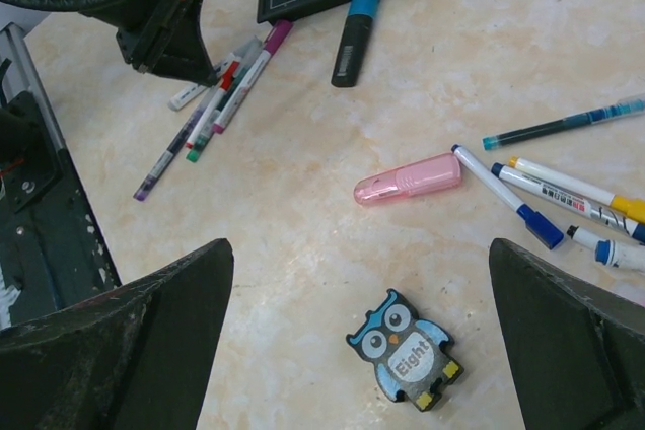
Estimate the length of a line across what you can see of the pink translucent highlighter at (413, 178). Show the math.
True size ≈ 8.5 cm
Opposite edges: (354, 194), (459, 167)
Size in pixels = √((459 - 354)² + (194 - 167)²) = 108 px
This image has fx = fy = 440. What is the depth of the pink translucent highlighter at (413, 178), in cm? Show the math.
Depth = focal length · true size / size in pixels = 440 · 8.5 / 108 = 34.6 cm
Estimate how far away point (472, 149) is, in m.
0.342
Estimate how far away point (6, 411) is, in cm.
5.6
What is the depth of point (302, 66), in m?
0.442
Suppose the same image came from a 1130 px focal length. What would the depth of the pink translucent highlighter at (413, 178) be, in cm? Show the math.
Depth = focal length · true size / size in pixels = 1130 · 8.5 / 108 = 88.9 cm
